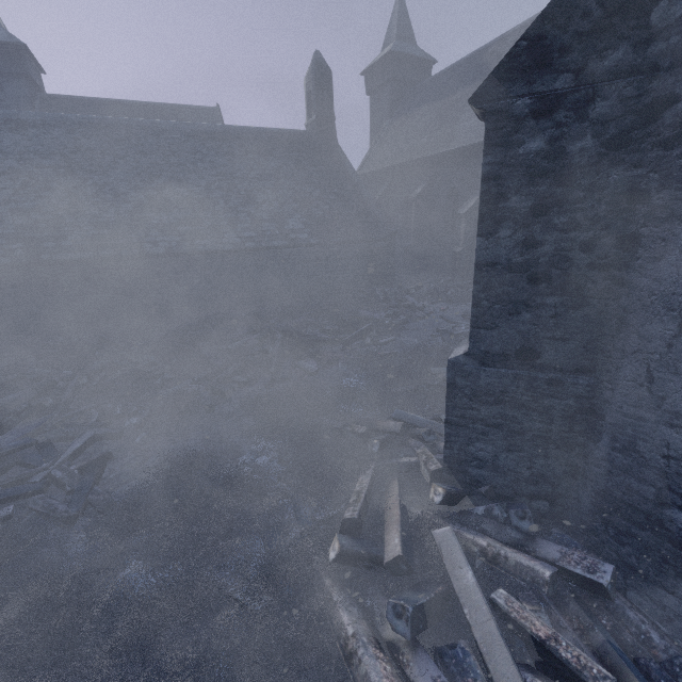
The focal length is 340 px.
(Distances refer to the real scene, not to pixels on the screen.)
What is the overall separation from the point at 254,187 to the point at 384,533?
56.9 feet

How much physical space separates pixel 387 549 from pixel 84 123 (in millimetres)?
22137

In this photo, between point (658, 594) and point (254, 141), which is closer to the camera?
point (658, 594)

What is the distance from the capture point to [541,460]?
148 inches

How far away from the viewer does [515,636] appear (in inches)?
123

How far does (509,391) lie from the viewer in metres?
3.68

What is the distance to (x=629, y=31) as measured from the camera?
2506 millimetres

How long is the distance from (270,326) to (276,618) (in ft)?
30.8

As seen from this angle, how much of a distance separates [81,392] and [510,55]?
9778 millimetres

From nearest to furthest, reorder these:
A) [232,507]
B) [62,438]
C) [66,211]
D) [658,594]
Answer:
[658,594] → [232,507] → [62,438] → [66,211]

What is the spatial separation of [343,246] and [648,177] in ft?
49.9

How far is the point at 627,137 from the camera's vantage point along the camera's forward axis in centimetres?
268

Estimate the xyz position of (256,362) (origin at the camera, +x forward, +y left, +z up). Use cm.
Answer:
(910, 226, -58)

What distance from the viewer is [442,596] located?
321cm

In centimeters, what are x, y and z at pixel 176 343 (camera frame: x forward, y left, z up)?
(1030, 498, -8)

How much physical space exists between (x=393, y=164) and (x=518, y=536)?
2335 centimetres

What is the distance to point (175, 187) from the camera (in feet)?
51.6

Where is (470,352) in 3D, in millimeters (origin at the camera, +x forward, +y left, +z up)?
(3748, -1423, -123)

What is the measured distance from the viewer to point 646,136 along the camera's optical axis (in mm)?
2627

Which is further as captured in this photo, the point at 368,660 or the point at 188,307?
the point at 188,307

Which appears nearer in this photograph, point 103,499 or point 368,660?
point 368,660

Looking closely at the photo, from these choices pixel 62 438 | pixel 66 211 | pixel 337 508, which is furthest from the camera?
pixel 66 211

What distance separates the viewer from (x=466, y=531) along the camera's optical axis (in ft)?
12.8
